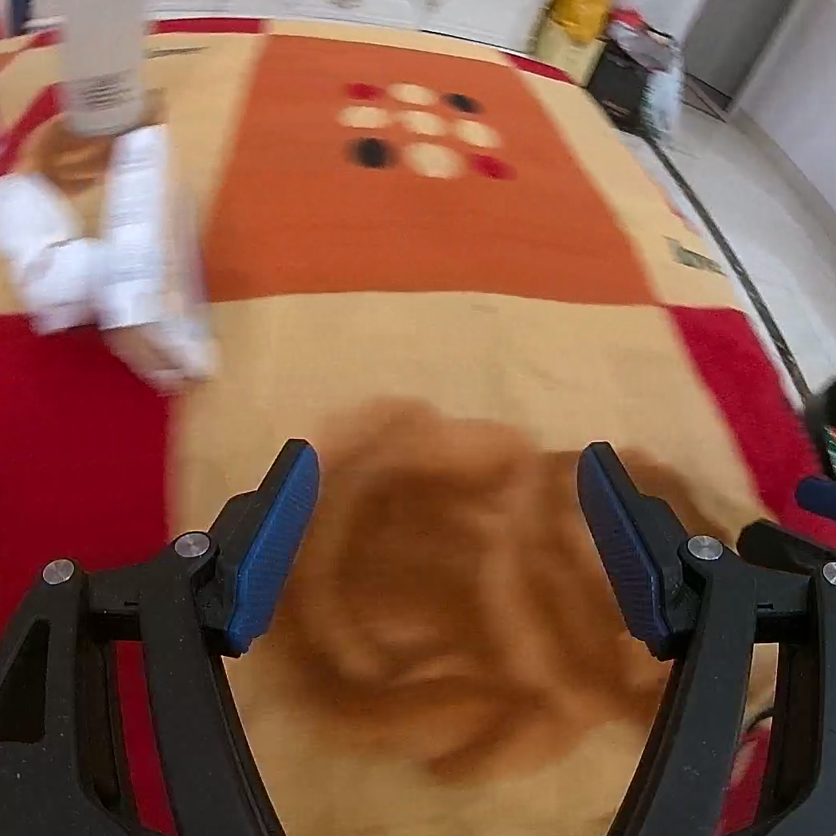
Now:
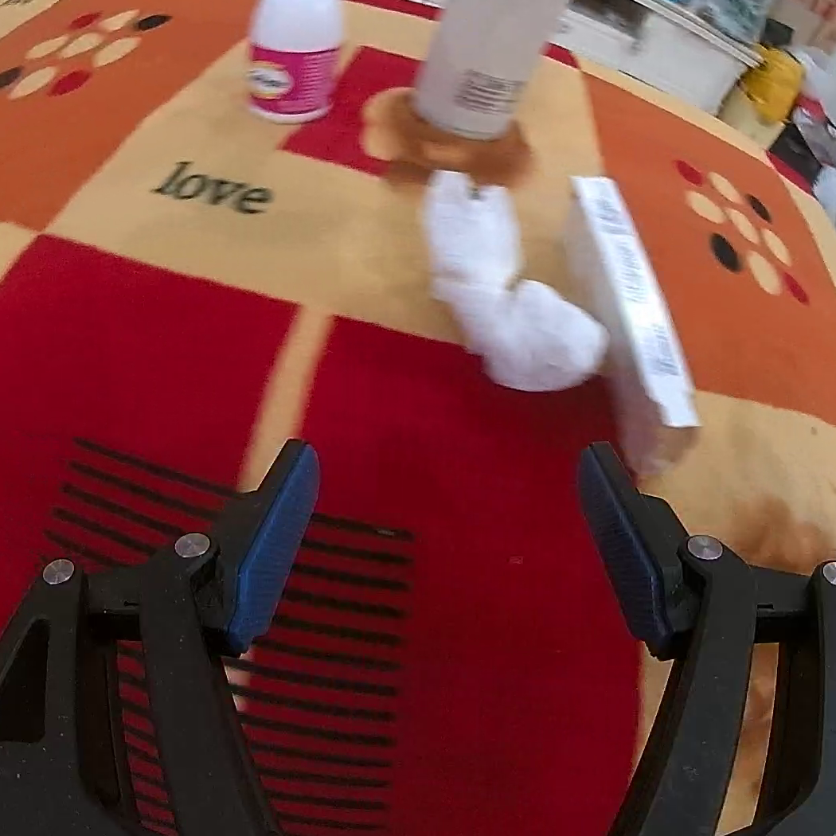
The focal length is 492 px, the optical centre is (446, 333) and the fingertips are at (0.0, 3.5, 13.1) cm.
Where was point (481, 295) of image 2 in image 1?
[23, 266]
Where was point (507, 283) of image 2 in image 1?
[48, 248]
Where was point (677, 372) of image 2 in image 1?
[141, 276]
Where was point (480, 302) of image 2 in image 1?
[22, 272]
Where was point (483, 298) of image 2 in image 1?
[24, 267]
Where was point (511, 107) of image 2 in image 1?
[131, 94]
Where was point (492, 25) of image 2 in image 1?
[94, 32]
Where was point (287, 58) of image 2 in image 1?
out of view
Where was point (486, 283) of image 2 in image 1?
[28, 255]
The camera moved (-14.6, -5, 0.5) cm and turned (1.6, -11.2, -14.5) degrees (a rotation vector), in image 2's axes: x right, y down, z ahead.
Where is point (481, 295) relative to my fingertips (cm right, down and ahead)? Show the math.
Match in image 1: (23, 266)
Lens distortion: too large to triangulate
Estimated depth ≈ 17.4 cm
Right of the camera = (x - centre x) · depth / focal length = (481 - 446) · 17.4 / 492 = 1.2 cm
Down from the camera = (y - centre y) · depth / focal length = (295 - 333) · 17.4 / 492 = -1.3 cm
Offset = (right, down, depth) - fingertips = (1.2, -1.3, 17.4) - (0.0, 3.5, 13.1) = (1.2, -4.8, 4.3) cm
If I closed now, would that point be between the fingertips? no
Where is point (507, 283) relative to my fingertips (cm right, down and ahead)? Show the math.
Match in image 1: (48, 248)
Lens distortion: too large to triangulate
Estimated depth ≈ 17.9 cm
Right of the camera = (x - centre x) · depth / focal length = (507 - 446) · 17.9 / 492 = 2.2 cm
Down from the camera = (y - centre y) · depth / focal length = (283 - 333) · 17.9 / 492 = -1.8 cm
Offset = (right, down, depth) - fingertips = (2.2, -1.8, 17.9) - (0.0, 3.5, 13.1) = (2.2, -5.3, 4.8) cm
If I closed now, would that point be between the fingertips? no
